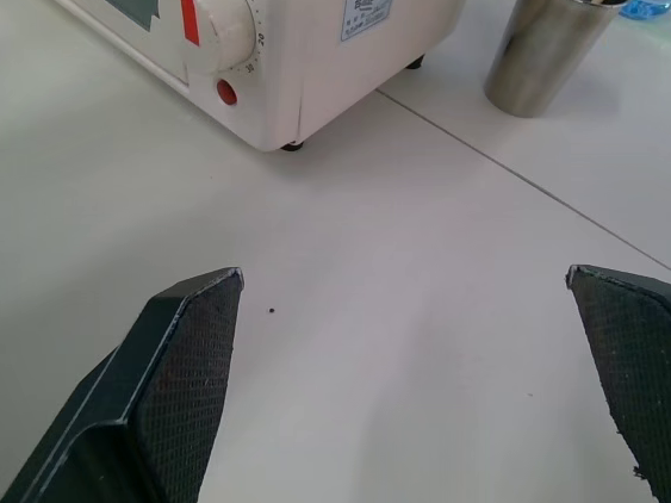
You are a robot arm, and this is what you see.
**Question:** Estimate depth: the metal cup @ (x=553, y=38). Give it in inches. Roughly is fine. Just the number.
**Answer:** 11

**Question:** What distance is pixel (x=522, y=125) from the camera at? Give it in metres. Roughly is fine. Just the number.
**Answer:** 0.33

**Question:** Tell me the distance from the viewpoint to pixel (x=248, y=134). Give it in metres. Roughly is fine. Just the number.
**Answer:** 0.24

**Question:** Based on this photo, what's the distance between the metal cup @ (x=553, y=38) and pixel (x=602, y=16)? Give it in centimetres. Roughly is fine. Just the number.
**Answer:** 3

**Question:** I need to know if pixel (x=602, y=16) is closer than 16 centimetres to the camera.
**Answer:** no

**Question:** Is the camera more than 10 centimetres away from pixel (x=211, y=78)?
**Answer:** yes

